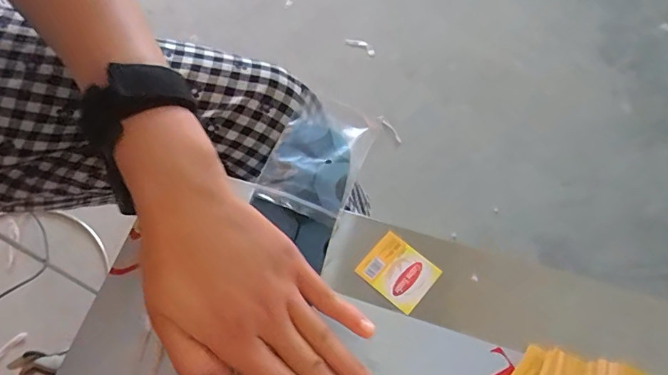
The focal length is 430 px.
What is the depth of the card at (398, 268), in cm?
28.5
